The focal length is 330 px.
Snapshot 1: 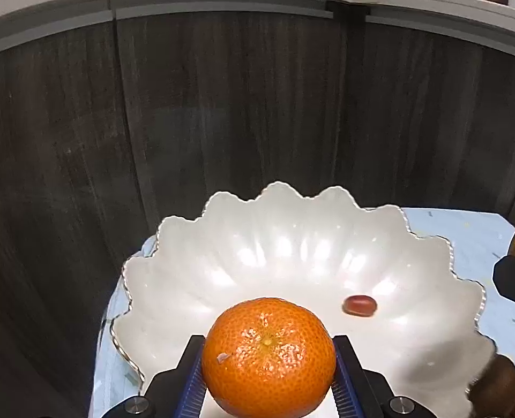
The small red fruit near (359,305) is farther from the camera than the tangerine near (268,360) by 184 mm.
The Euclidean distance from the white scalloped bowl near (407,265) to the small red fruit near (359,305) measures 68 mm.
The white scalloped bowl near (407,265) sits 295 mm from the camera.
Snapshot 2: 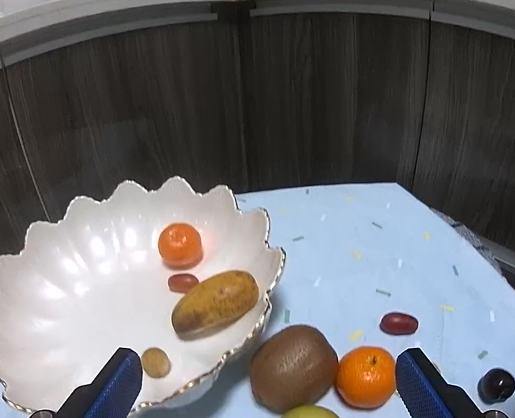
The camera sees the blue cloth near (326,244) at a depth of 367 mm.
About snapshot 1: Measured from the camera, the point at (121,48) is 336 mm away.
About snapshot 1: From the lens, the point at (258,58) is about 478 mm away.
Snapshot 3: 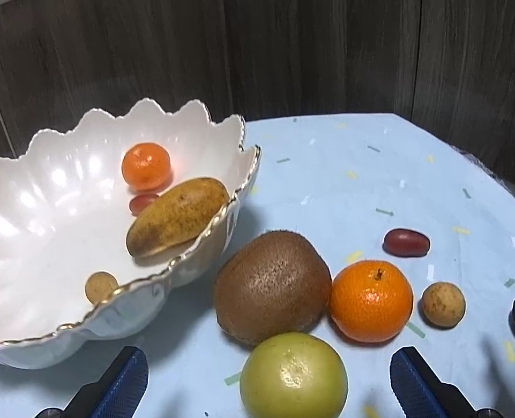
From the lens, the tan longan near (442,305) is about 156 mm away.
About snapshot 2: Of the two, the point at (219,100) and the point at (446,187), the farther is the point at (219,100).
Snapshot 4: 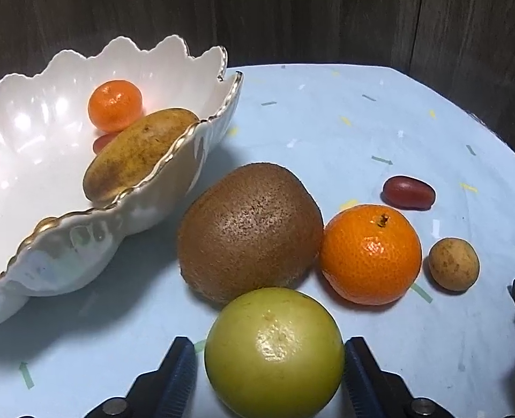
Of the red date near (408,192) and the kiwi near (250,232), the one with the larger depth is the red date.
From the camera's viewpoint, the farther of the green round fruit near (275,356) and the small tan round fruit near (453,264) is the small tan round fruit.
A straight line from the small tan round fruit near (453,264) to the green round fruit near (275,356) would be 99 mm long.
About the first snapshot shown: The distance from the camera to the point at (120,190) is 412 mm.
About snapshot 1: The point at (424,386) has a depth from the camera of 198 mm.
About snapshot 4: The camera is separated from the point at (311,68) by 372 mm.
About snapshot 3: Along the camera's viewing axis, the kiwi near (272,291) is 149 mm out.
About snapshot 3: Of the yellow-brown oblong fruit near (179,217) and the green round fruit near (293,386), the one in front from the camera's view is the green round fruit.
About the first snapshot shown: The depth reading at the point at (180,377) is 83 mm.
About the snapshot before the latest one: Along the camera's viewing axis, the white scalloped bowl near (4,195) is 260 mm out.
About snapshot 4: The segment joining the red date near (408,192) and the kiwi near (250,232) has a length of 113 mm.
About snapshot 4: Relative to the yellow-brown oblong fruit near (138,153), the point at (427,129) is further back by 101 mm.
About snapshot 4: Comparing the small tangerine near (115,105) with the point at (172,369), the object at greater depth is the small tangerine near (115,105).
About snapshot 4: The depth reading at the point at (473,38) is 310 mm.
